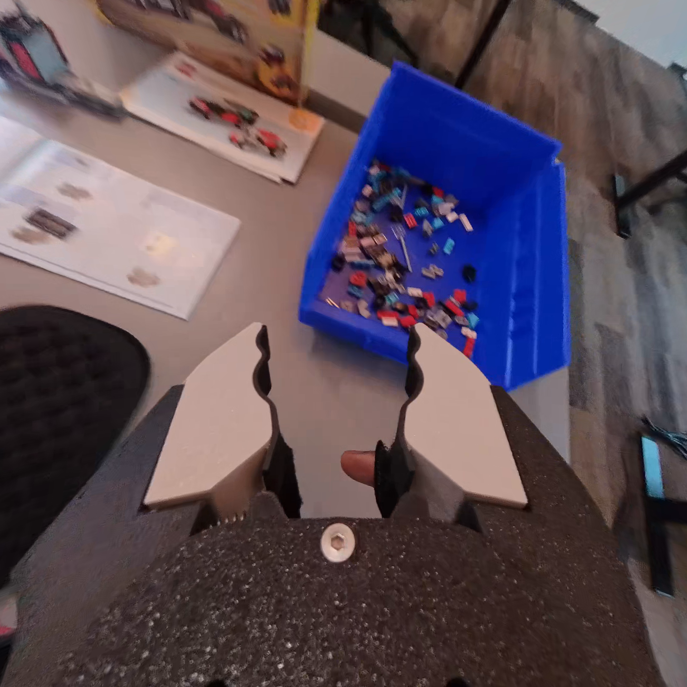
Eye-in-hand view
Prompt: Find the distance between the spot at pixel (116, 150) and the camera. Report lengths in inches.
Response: 11.8

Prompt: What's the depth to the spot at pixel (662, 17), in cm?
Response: 276.1

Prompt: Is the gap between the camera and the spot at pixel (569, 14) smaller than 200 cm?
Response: no

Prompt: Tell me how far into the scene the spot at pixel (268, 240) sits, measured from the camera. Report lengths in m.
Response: 0.310

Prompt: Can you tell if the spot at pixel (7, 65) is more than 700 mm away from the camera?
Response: no

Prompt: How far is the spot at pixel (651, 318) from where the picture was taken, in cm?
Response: 157.1

